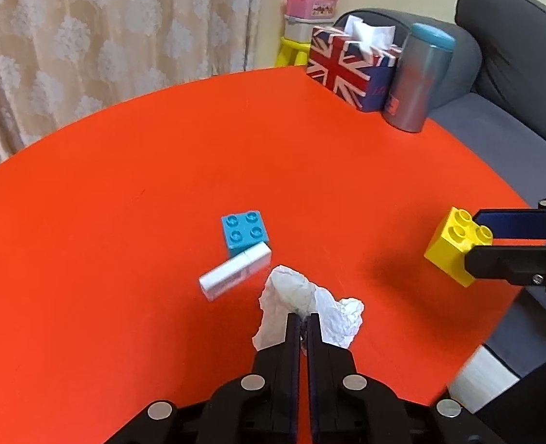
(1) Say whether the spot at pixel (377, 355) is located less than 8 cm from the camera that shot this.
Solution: No
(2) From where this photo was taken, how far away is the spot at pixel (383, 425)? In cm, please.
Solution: 5.4 cm
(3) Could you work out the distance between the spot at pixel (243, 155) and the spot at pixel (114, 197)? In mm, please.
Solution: 144 mm
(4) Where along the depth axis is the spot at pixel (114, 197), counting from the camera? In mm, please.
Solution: 272 mm
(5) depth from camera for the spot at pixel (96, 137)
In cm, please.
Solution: 34.6 cm
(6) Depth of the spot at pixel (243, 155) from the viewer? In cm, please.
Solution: 32.1 cm
